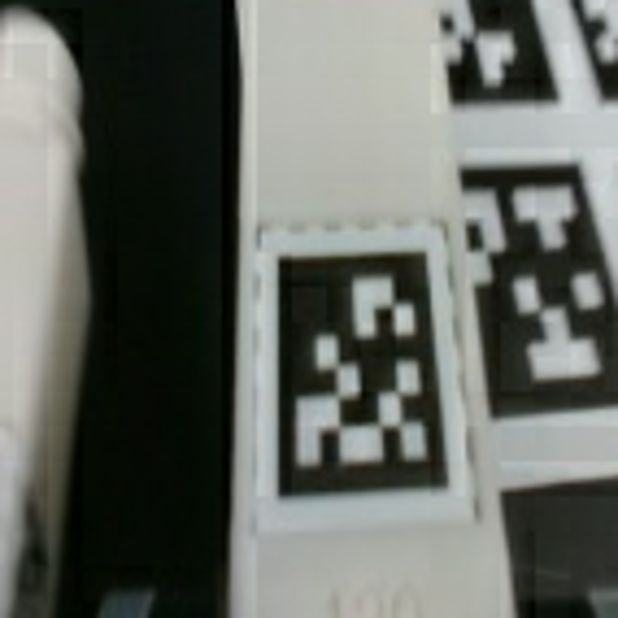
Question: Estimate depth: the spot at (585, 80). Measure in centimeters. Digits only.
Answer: 22.1

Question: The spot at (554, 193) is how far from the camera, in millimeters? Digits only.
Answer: 202

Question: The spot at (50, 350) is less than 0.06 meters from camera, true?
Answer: No.

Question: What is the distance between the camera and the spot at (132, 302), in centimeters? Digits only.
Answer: 17.2

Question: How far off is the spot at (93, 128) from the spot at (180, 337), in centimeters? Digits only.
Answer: 4.6

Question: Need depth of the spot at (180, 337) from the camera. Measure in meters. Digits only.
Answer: 0.170

